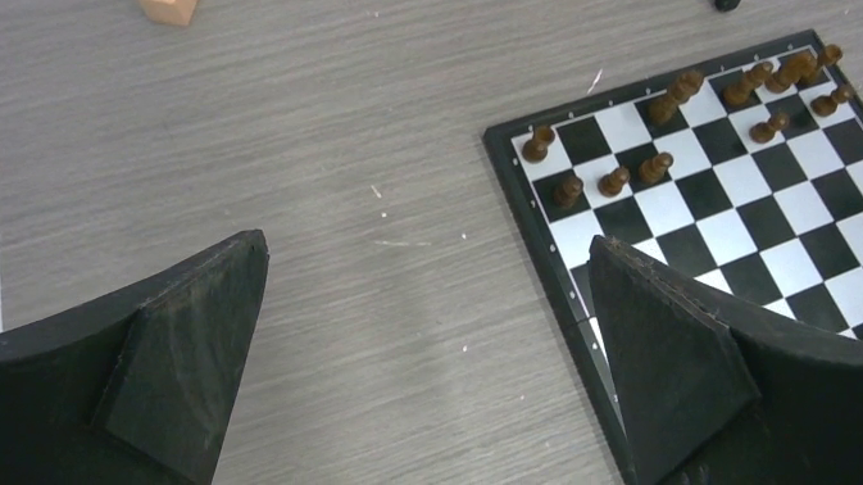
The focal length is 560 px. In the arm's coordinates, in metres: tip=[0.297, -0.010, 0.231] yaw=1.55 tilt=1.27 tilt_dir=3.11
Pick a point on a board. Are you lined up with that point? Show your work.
Board: at (796, 221)
Where the gripper would land, going straight down: (417, 340)
Offset right in the image: about 0.258 m
Offset up in the image: about 0.076 m
Image right, in the arm's axes = (cos(yaw), sin(yaw)) = (cos(1.55), sin(1.55)) = (0.021, 1.000)
Image up, in the arm's axes = (-sin(yaw), cos(yaw)) = (-1.000, 0.021)
Move = offset right * image right + offset up * image up = 0.258 * (0.021, 1.000) + 0.076 * (-1.000, 0.021) = (-0.071, 0.260) m
New position = tip + move = (0.297, -0.010) + (-0.071, 0.260) = (0.226, 0.250) m
Length of the move = sqrt((-0.071)^2 + 0.260^2) = 0.270 m
Lined up (within 0.02 m)? 0.270 >= 0.02, so no
